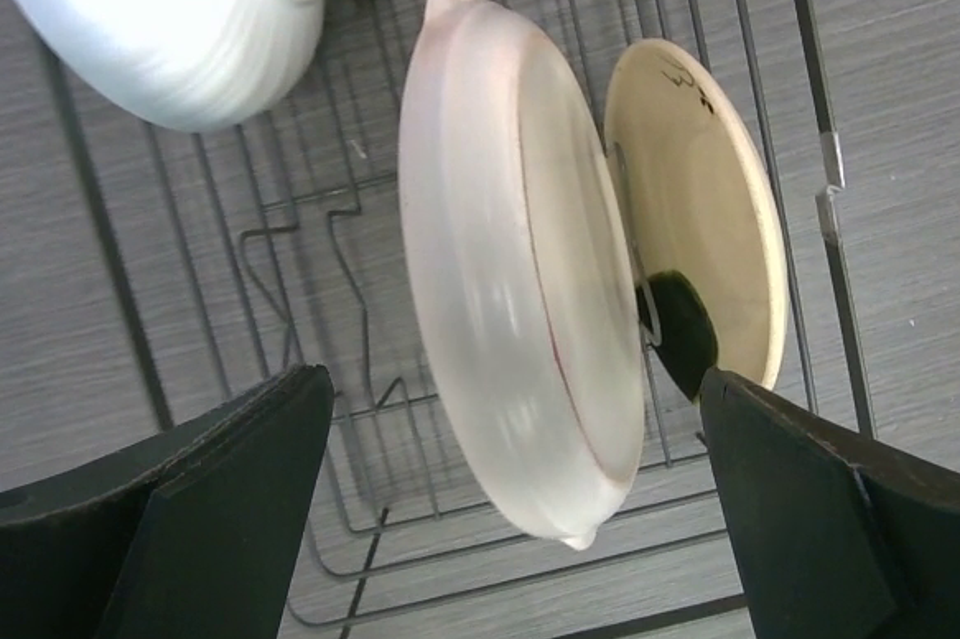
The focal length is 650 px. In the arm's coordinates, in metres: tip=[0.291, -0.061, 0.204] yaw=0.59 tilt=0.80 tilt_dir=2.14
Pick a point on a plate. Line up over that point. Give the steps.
Plate: pixel (689, 178)
Spot straight below the gripper: (513, 370)
Offset right in the picture ~ 0.069 m
Offset up in the picture ~ 0.057 m
Picture right, in the arm's axes = (cos(yaw), sin(yaw)) = (cos(0.59), sin(0.59)) = (0.831, 0.556)
Picture up, in the arm's axes = (-sin(yaw), cos(yaw)) = (-0.556, 0.831)
Move = offset right * picture right + offset up * picture up = 0.069 * (0.831, 0.556) + 0.057 * (-0.556, 0.831) = (0.026, 0.086) m
New position = tip + move = (0.291, -0.061) + (0.026, 0.086) = (0.317, 0.025) m
Length of the move = sqrt(0.026**2 + 0.086**2) = 0.090 m
Lined up before moving (within 0.02 m)? 0.090 >= 0.02, so no
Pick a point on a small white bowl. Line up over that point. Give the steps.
Small white bowl: pixel (181, 5)
Spot straight below the gripper: (513, 370)
Offset right in the picture ~ -0.107 m
Offset up in the picture ~ 0.109 m
Picture right, in the arm's axes = (cos(yaw), sin(yaw)) = (cos(0.59), sin(0.59)) = (0.831, 0.556)
Picture up, in the arm's axes = (-sin(yaw), cos(yaw)) = (-0.556, 0.831)
Move = offset right * picture right + offset up * picture up = -0.107 * (0.831, 0.556) + 0.109 * (-0.556, 0.831) = (-0.150, 0.031) m
New position = tip + move = (0.291, -0.061) + (-0.150, 0.031) = (0.141, -0.030) m
Length of the move = sqrt((-0.150)**2 + 0.031**2) = 0.153 m
Lined up before moving (within 0.02 m)? 0.153 >= 0.02, so no
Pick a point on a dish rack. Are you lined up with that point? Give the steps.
Dish rack: pixel (415, 590)
Spot straight below the gripper: (513, 370)
Offset right in the picture ~ -0.052 m
Offset up in the picture ~ -0.157 m
Picture right, in the arm's axes = (cos(yaw), sin(yaw)) = (cos(0.59), sin(0.59)) = (0.831, 0.556)
Picture up, in the arm's axes = (-sin(yaw), cos(yaw)) = (-0.556, 0.831)
Move = offset right * picture right + offset up * picture up = -0.052 * (0.831, 0.556) + (-0.157) * (-0.556, 0.831) = (0.044, -0.159) m
New position = tip + move = (0.291, -0.061) + (0.044, -0.159) = (0.335, -0.220) m
Length of the move = sqrt(0.044**2 + (-0.159)**2) = 0.165 m
Lined up (within 0.02 m)? 0.165 >= 0.02, so no
